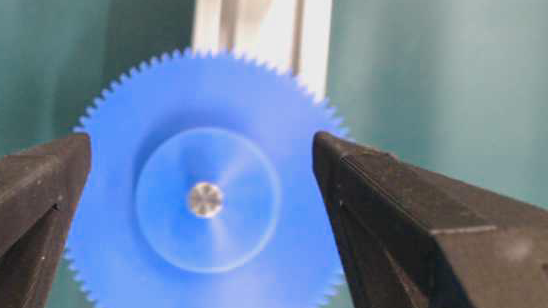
I'd like the distance from the camera to the gear at <238, 284>. Answer: about 223 millimeters
Work out how far the shaft at <205, 199> is from the camera's viewpoint. Answer: about 201 millimeters
I'm curious how wide the shaft at <205, 199> is. Answer: about 11 millimeters
